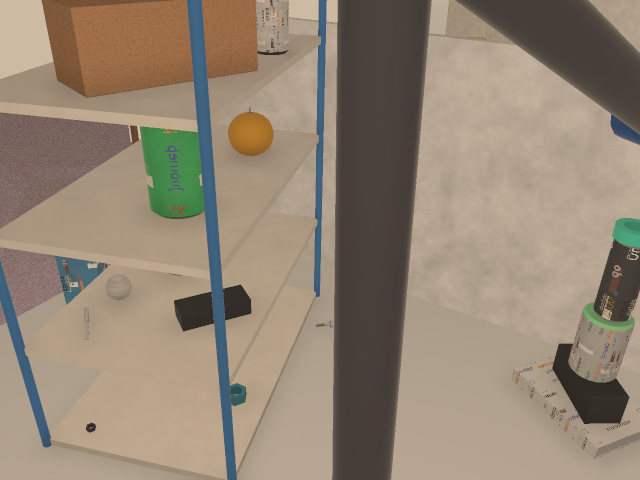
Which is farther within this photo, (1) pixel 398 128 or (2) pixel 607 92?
(2) pixel 607 92

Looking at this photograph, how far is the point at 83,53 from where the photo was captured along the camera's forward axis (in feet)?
2.049

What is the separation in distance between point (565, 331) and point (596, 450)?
1.046ft

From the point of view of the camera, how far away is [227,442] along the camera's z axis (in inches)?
31.04

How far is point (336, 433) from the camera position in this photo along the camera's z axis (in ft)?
1.496

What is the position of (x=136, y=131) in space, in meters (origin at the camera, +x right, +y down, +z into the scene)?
(-0.755, -0.446, 2.398)

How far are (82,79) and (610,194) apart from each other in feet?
2.815

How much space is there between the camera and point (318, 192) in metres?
1.147

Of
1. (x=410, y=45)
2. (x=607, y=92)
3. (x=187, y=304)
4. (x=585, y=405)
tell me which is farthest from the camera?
(x=585, y=405)

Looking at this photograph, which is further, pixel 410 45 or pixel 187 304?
pixel 187 304

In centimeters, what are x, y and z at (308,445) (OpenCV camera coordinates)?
(-1.8, 31.9, 90.9)

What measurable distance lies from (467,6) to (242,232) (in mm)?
456

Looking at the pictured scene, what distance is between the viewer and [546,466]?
2.900ft

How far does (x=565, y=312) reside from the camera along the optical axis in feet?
3.779

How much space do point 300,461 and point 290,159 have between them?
18.85 inches

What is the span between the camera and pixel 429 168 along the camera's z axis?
118.4 cm

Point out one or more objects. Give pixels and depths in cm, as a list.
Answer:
- can (599, 346): 89.6 cm
- box (590, 393): 90.8 cm

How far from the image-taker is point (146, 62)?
26.48 inches
